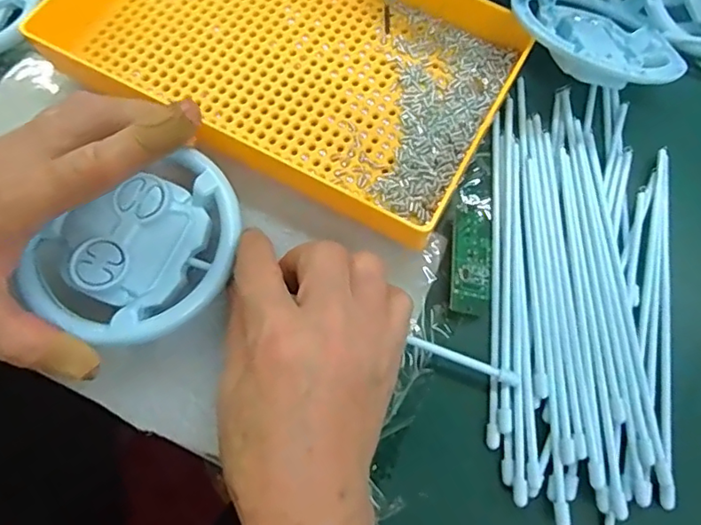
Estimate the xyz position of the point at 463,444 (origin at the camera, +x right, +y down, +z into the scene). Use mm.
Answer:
(57, 91, 272)

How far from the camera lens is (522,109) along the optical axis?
316mm

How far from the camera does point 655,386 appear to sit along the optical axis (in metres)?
0.273

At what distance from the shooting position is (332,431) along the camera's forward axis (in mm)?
225

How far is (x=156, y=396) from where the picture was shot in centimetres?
28.3

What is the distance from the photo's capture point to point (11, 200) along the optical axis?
0.745ft

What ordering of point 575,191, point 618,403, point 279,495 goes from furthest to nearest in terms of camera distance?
point 575,191
point 618,403
point 279,495

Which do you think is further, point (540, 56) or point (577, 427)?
point (540, 56)

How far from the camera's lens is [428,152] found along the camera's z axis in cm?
29.1

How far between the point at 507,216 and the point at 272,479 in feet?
0.584

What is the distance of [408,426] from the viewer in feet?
0.907

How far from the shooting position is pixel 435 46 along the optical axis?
0.321 m

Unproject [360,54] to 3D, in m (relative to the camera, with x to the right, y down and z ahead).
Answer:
(0.007, -0.125, 0.322)

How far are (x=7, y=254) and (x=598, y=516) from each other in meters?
0.288

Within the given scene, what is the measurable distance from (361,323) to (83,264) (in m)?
0.136

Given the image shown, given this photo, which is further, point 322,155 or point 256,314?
point 322,155

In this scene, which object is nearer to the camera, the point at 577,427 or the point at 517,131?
the point at 577,427

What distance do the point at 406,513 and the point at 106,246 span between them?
0.191 metres

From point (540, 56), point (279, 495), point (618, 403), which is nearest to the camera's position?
point (279, 495)

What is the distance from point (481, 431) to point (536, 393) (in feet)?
0.110

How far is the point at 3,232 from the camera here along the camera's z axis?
0.762ft

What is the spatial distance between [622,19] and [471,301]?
0.699 ft

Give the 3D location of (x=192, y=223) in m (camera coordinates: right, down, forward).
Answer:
(-0.078, -0.020, 0.281)
